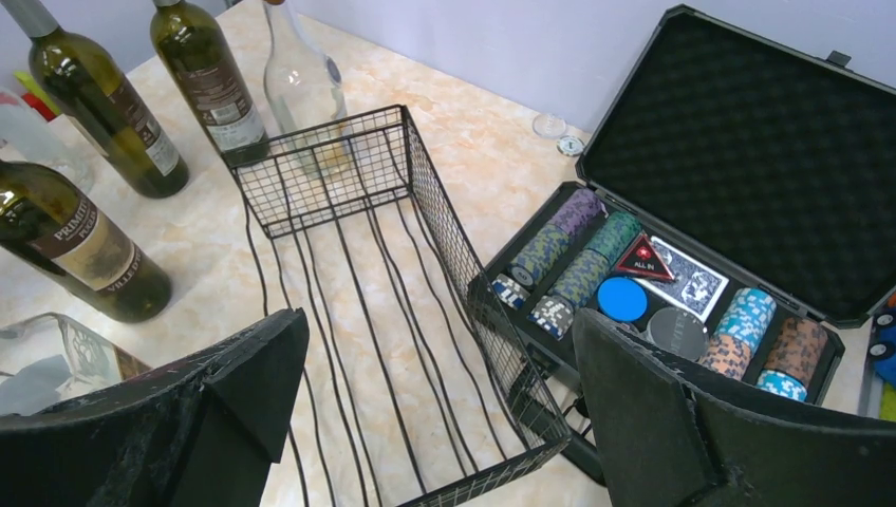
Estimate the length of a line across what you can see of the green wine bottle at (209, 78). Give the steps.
Real size ≈ 6.9 cm
Edge pixels: (182, 92), (236, 65)
Size in pixels = sqrt((236 - 182)^2 + (92 - 65)^2) = 60 px
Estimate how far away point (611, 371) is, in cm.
11.5
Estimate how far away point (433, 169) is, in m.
0.446
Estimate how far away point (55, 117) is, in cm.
70.5
